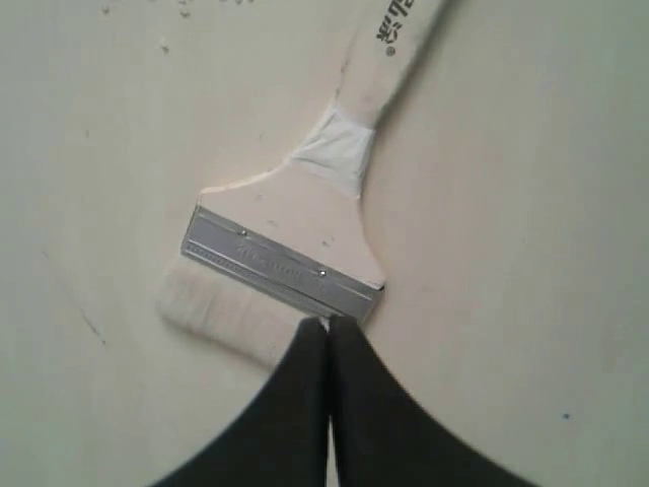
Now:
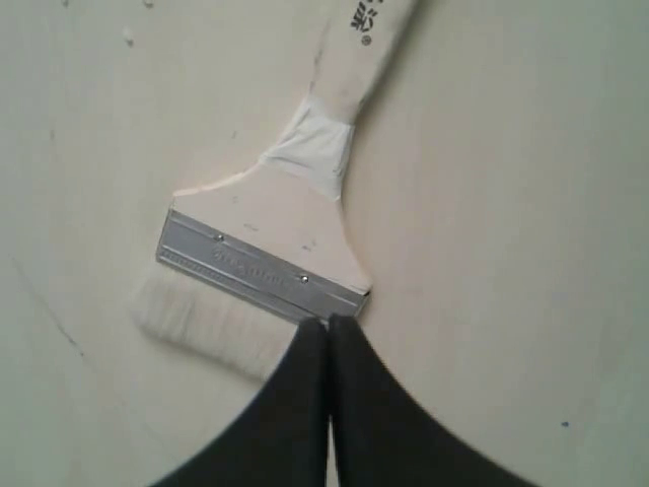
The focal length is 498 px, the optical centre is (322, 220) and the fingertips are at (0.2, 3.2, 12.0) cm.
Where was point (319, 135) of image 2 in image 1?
[342, 139]
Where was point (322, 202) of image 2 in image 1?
[343, 201]
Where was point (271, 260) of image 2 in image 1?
[291, 255]
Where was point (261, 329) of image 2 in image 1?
[279, 321]
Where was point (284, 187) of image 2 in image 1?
[307, 186]
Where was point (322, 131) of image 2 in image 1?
[346, 134]
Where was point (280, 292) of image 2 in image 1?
[299, 286]
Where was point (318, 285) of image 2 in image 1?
[336, 280]
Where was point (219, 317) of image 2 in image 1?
[240, 309]
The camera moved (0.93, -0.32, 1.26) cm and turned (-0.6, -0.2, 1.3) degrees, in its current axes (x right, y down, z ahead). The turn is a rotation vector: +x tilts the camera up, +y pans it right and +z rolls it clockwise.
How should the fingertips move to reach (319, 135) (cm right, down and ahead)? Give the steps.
Same point in image 1: (342, 139)
Lens distortion: small
Without the rotation = (342, 139) rotated by (0.6, 0.2, -1.3) degrees = (342, 133)
Parallax in x = 342 - 319 = 23 px
Pixels from centre = 342 - 322 = 20 px
Depth = (focal length * move right - pixels from centre * move ahead) / parallax = (498 * 0.93 - 20 * 1.26) / 23 = (463.14 - 25.2) / 23 = 437.94 / 23 = 19.0 cm
Right of the camera = (x - centre x) * depth / focal length = (319 - 322) * 19.0 / 498 = -0.1 cm
Down from the camera = (y - centre y) * depth / focal length = (135 - 220) * 19.0 / 498 = -3.2 cm
Offset = (right, down, depth) - fingertips = (-0.1, -3.2, 19.0) - (0.2, 3.2, 12.0) = (-0.3, -6.4, 7.0) cm
Between the fingers? no
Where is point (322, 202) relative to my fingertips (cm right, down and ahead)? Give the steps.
Same point in image 1: (343, 201)
Lens distortion: small
Without the rotation = (343, 201) rotated by (0.6, 0.2, -1.3) degrees = (344, 195)
Parallax in x = 344 - 322 = 22 px
Pixels from centre = 344 - 322 = 22 px
Depth = (focal length * move right - pixels from centre * move ahead) / parallax = (498 * 0.93 - 22 * 1.26) / 22 = (463.14 - 27.72) / 22 = 435.42 / 22 = 19.8 cm
Right of the camera = (x - centre x) * depth / focal length = (322 - 322) * 19.8 / 498 = 0.0 cm
Down from the camera = (y - centre y) * depth / focal length = (202 - 220) * 19.8 / 498 = -0.7 cm
Offset = (right, down, depth) - fingertips = (0.0, -0.7, 19.8) - (0.2, 3.2, 12.0) = (-0.2, -3.9, 7.8) cm
Between the fingers? no
